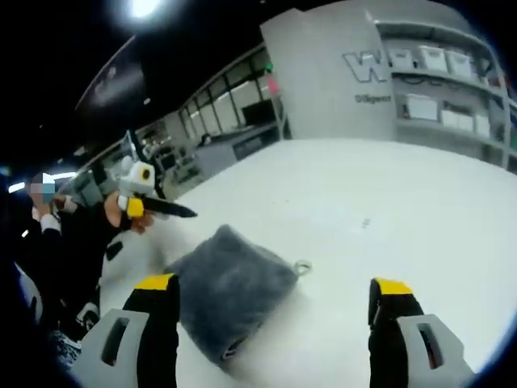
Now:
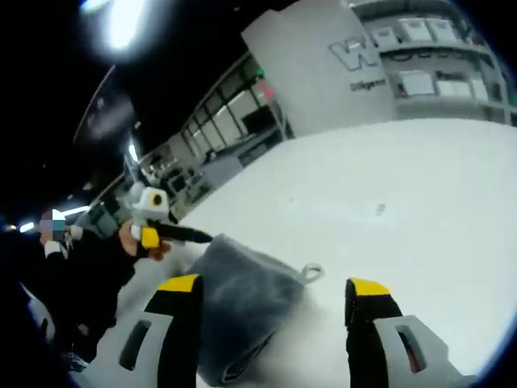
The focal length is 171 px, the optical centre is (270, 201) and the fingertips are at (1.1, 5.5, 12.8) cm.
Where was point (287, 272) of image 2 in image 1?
[286, 265]
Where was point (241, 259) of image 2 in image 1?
[245, 250]
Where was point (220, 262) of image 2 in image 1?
[225, 250]
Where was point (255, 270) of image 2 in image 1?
[257, 260]
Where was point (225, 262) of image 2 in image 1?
[230, 250]
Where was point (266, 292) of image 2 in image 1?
[268, 281]
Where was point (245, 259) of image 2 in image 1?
[248, 250]
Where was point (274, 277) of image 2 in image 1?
[274, 269]
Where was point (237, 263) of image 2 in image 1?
[241, 252]
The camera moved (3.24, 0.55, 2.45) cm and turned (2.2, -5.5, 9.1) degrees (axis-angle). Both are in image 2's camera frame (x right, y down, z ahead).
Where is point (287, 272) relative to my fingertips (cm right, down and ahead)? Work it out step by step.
Match in image 1: (286, 265)
Lens distortion: small
Corrected for the turn = (286, 265) rotated by (-2.2, 5.5, -9.1) degrees = (314, 269)
Parallax in x = 314 − 287 = 27 px
Pixels from centre = 314 − 270 = 44 px
Depth = (focal length × move right − pixels from centre × move ahead) ÷ parallax = (171 × 3.24 − 44 × 2.45) ÷ 27 = (554.04 − 107.8) ÷ 27 = 446.24 ÷ 27 = 16.5 cm
Right of the camera ≈ 1.8 cm
Down from the camera ≈ 7.3 cm
From the fingertips = (right, down, depth) − fingertips = (1.8, 7.3, 16.5) − (1.1, 5.5, 12.8) = (0.7, 1.8, 3.7) cm
If I closed now, would that point be between the fingertips? no
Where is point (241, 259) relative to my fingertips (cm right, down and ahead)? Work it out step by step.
Match in image 1: (245, 250)
Lens distortion: small
Corrected for the turn = (245, 250) rotated by (-2.2, 5.5, -9.1) degrees = (270, 259)
Parallax in x = 270 − 241 = 29 px
Pixels from centre = 270 − 270 = 0 px
Depth = (focal length × move right − pixels from centre × move ahead) ÷ parallax = (171 × 3.24 − 0 × 2.45) ÷ 29 = (554.04 − 0) ÷ 29 = 554.04 ÷ 29 = 19.1 cm
Right of the camera ≈ -3.4 cm
Down from the camera ≈ 6.9 cm
From the fingertips = (right, down, depth) − fingertips = (-3.4, 6.9, 19.1) − (1.1, 5.5, 12.8) = (-4.5, 1.4, 6.3) cm
If I closed now, would that point be between the fingertips? no
